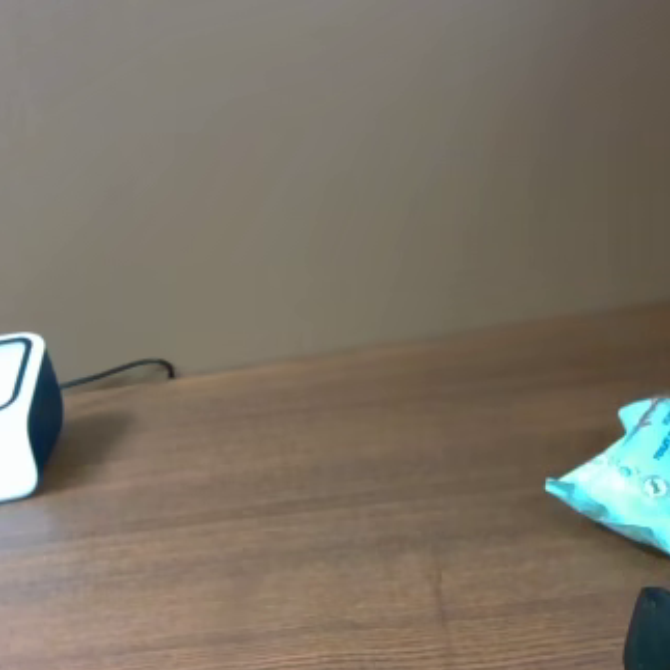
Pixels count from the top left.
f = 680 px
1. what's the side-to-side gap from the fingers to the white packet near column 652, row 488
Right by 17.4 cm.
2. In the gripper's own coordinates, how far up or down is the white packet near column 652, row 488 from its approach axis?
Down by 12.2 cm.
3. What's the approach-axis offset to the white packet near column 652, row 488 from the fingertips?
Around 21.1 cm.
